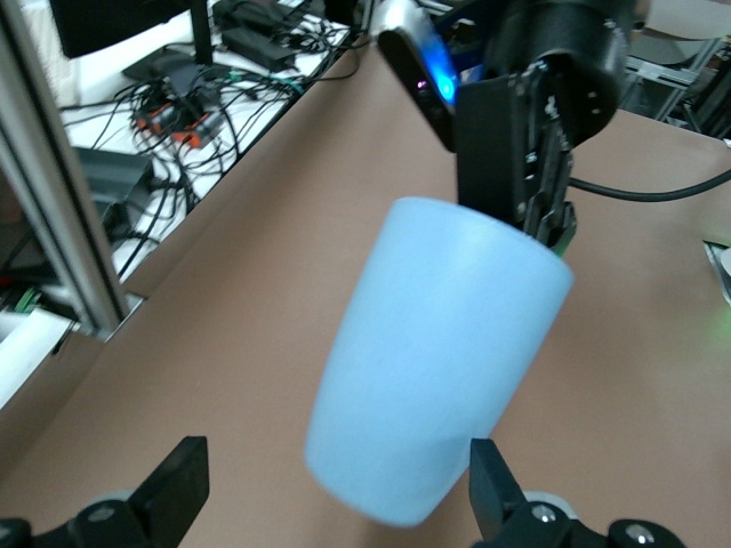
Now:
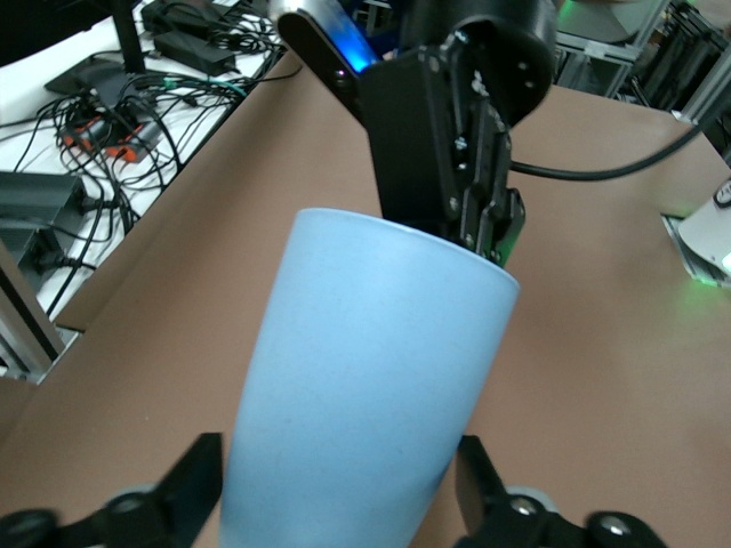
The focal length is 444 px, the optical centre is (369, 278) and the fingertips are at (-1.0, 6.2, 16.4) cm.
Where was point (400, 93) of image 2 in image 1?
[489, 106]
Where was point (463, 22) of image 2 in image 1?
[544, 53]
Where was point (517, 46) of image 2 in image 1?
[590, 77]
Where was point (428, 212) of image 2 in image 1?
[499, 213]
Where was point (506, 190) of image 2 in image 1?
[563, 202]
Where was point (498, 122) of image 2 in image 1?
[563, 142]
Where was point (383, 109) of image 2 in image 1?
[472, 122]
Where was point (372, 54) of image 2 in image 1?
[454, 69]
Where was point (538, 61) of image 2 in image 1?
[606, 91]
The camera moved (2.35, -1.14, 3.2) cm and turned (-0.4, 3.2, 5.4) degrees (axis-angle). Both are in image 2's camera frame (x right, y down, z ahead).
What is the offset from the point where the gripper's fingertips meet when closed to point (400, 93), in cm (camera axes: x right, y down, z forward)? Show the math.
Same point in image 1: (489, 106)
Lens distortion: small
With the camera's turn undone = (489, 106) rotated by (0.4, -3.2, -5.4) degrees = (446, 95)
Shift in x = 446 - 400 = 46 px
Pixels from centre = 446 - 369 = 77 px
Depth = (focal length * move right - pixels from centre * move ahead) / shift = (444 * 2.35 - 77 * 3.2) / 46 = (1043.4 - 246.4) / 46 = 797 / 46 = 17.3 cm
Right of the camera = (x - centre x) * depth / focal length = (400 - 369) * 17.3 / 444 = 1.2 cm
Down from the camera = (y - centre y) * depth / focal length = (93 - 278) * 17.3 / 444 = -7.2 cm
Offset = (right, down, depth) - fingertips = (1.2, -7.2, 17.3) - (-1.0, 6.2, 16.4) = (2.2, -13.4, 0.9) cm
Between the fingers? no
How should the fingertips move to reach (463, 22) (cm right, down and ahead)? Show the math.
Same point in image 1: (544, 53)
Lens distortion: small
With the camera's turn undone = (544, 53) rotated by (0.4, -3.2, -5.4) degrees = (495, 39)
Shift in x = 495 - 463 = 32 px
Pixels from centre = 495 - 369 = 126 px
Depth = (focal length * move right - pixels from centre * move ahead) / shift = (444 * 2.35 - 126 * 3.2) / 32 = (1043.4 - 403.2) / 32 = 640.2 / 32 = 20.0 cm
Right of the camera: about 4.3 cm
Down from the camera: about -11.7 cm
Offset = (right, down, depth) - fingertips = (4.3, -11.7, 20.0) - (-1.0, 6.2, 16.4) = (5.3, -17.9, 3.6) cm
Between the fingers? no
